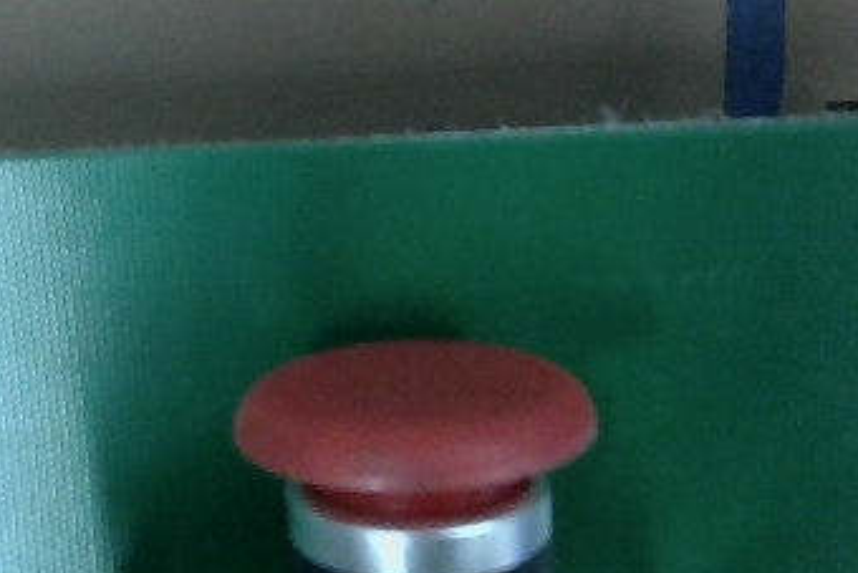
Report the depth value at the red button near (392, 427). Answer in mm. 131 millimetres
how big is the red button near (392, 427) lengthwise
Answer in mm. 42 millimetres
